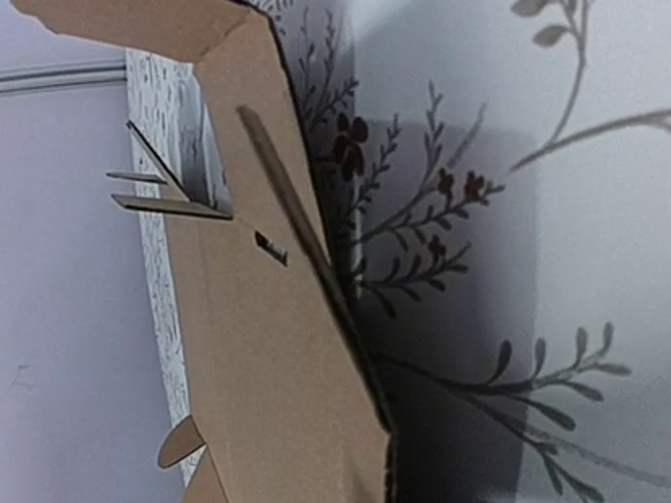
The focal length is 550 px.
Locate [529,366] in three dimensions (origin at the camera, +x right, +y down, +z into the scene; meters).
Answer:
(0.024, 0.014, 0.063)

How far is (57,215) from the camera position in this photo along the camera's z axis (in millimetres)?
743

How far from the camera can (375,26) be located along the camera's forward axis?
0.286ft

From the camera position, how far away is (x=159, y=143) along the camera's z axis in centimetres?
40.4

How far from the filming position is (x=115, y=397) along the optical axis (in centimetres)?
71.4

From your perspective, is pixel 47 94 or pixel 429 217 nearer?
pixel 429 217

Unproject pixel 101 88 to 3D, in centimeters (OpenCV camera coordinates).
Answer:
(-37.7, -26.6, 81.1)

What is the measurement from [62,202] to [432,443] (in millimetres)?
793

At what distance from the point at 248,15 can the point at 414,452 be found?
3.73 inches

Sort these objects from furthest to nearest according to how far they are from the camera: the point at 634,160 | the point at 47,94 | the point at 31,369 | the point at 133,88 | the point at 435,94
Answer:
the point at 47,94
the point at 31,369
the point at 133,88
the point at 435,94
the point at 634,160

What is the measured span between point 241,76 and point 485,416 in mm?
98

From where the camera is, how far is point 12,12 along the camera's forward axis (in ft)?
1.997

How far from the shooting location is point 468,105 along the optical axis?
0.069m

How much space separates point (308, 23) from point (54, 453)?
29.41 inches

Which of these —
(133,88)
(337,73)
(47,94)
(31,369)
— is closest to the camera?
(337,73)

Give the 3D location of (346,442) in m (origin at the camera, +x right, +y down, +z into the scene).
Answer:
(0.002, 0.036, 0.100)

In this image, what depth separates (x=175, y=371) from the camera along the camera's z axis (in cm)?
50.8

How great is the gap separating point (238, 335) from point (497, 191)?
13.8 cm

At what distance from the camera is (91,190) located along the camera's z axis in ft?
2.527

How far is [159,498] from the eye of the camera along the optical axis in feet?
2.291

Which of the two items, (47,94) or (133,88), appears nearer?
(133,88)

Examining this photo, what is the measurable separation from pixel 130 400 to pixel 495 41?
76.3 cm

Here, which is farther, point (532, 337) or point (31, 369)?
point (31, 369)
